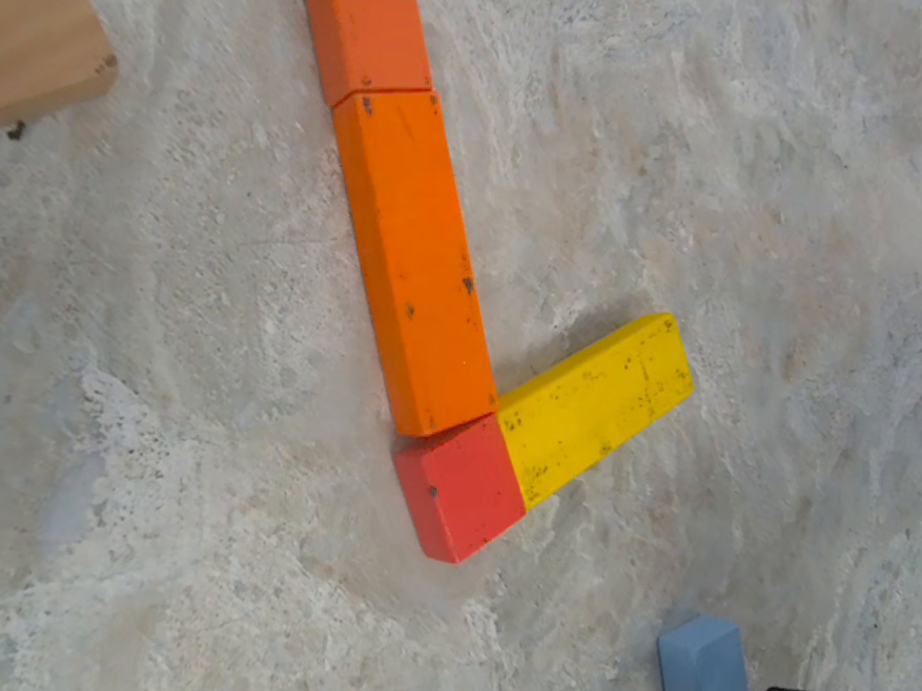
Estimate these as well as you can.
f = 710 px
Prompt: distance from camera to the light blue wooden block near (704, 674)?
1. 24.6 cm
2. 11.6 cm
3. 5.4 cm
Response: 1

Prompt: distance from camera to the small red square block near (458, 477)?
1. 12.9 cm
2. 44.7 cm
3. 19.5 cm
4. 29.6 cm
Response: 3

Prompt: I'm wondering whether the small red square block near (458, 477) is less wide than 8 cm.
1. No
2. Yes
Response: 2

